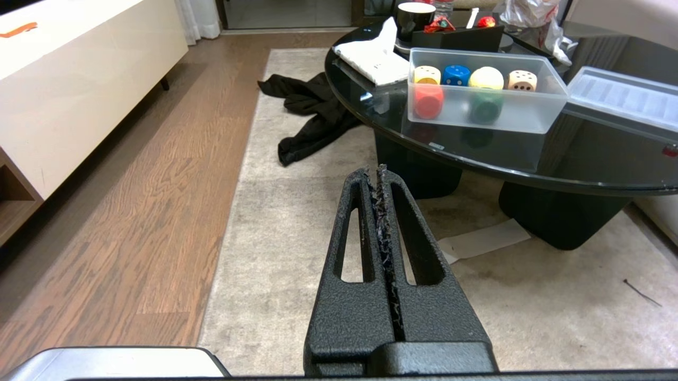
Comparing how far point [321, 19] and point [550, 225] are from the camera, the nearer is point [550, 225].
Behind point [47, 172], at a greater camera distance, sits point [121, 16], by 29.2 centimeters.
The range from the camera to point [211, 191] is 110.4 centimeters.
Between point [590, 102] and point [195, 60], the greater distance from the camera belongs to point [195, 60].
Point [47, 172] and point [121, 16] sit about 63.6 centimeters from each other.
